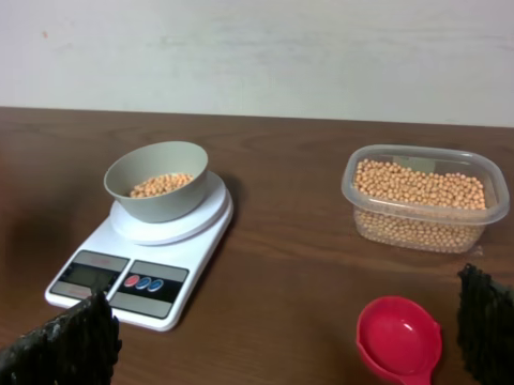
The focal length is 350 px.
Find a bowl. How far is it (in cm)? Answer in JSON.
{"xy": [156, 159], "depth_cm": 45.0}
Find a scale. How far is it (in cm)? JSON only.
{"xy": [140, 260], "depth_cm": 37.2}
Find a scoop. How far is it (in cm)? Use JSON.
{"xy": [399, 330], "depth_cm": 29.4}
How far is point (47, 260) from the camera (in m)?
0.41
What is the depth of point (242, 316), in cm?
33.2
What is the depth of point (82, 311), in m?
0.09
